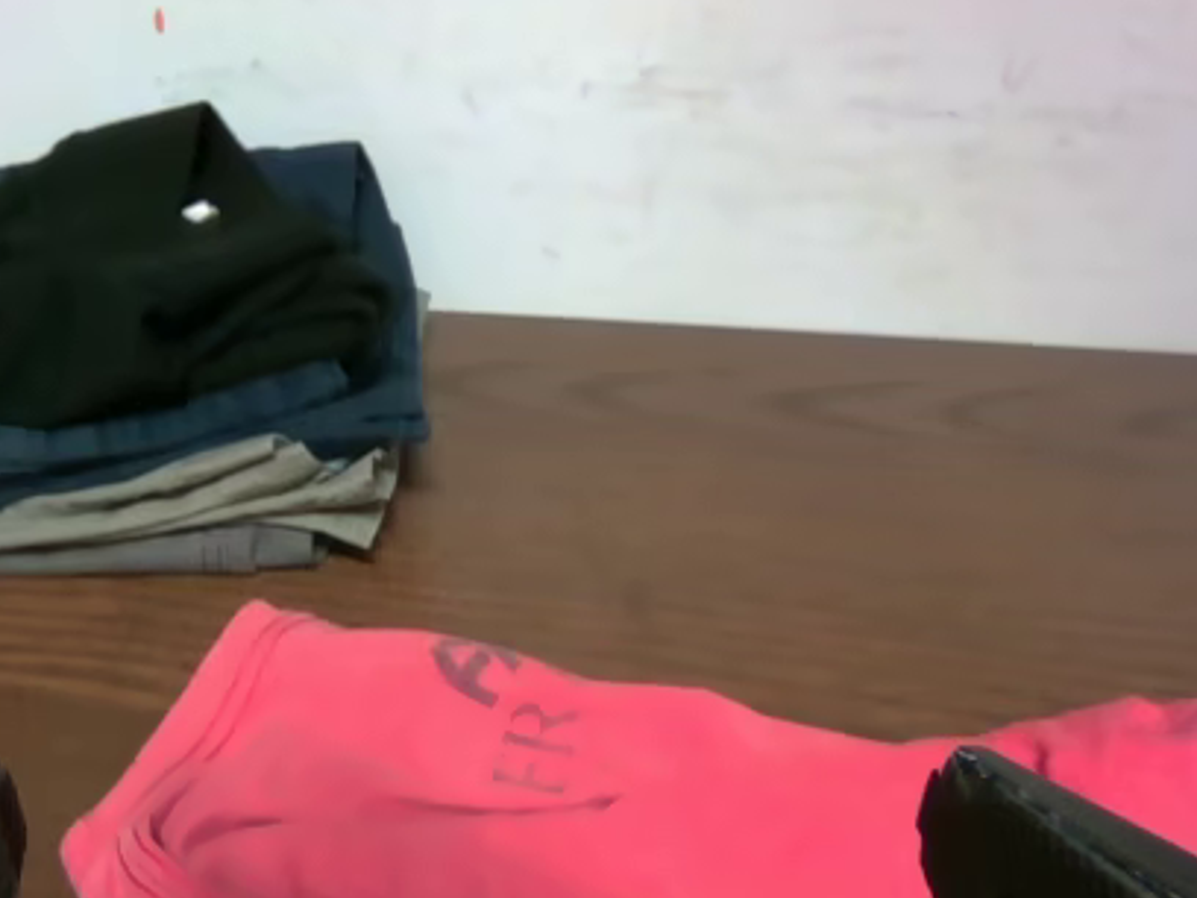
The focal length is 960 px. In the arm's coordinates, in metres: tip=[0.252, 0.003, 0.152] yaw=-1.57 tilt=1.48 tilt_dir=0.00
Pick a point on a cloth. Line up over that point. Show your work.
Cloth: pixel (705, 846)
Spot straight below the gripper: below the image
Gap right in the image ≈ 0.080 m
Gap up in the image ≈ 0.119 m
Image right, in the arm's axes = (cos(yaw), sin(yaw)) = (cos(-1.57), sin(-1.57)) = (0.001, -1.000)
Image up, in the arm's axes = (-sin(yaw), cos(yaw)) = (1.000, 0.001)
Move = gap right · image right + gap up · image up = 0.080 · (0.001, -1.000) + 0.119 · (1.000, 0.001) = (0.119, -0.080) m
Goal = tip + move = (0.252, 0.003) + (0.119, -0.080) = (0.371, -0.077) m
Length of the move = √(0.119² + (-0.080)²) = 0.143 m
Lined up before the move (within 0.02 m)? 0.143 ≥ 0.02, so no
